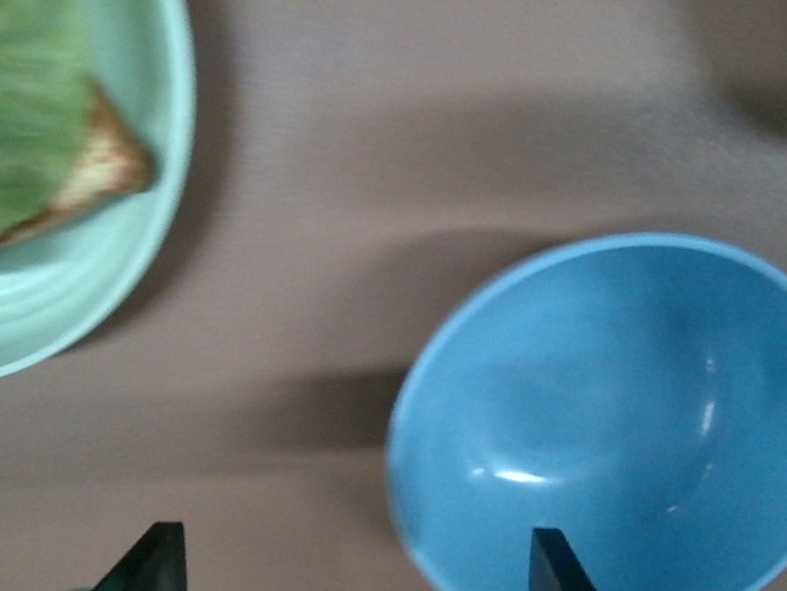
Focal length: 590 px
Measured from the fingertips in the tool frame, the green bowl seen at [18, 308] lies 12.0 centimetres left, 6.9 centimetres up and 4.3 centimetres forward.
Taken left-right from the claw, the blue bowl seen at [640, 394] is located 10.1 centimetres right.
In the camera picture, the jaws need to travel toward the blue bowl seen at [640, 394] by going up.
